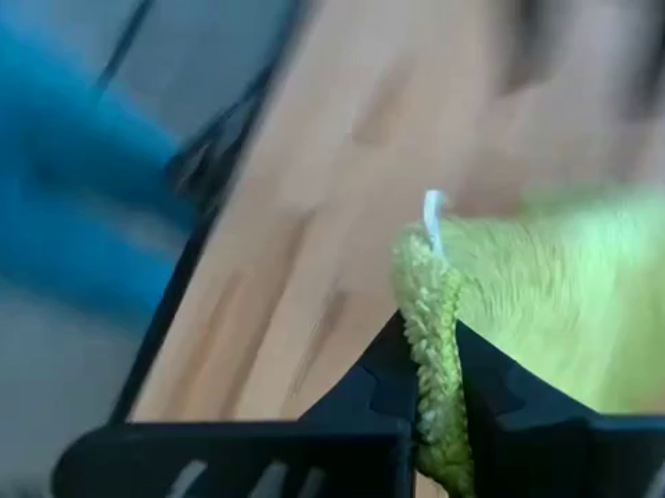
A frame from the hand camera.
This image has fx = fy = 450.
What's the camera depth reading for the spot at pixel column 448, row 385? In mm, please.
73 mm

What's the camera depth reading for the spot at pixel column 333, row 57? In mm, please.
445 mm

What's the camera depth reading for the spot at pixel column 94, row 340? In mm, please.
1422 mm

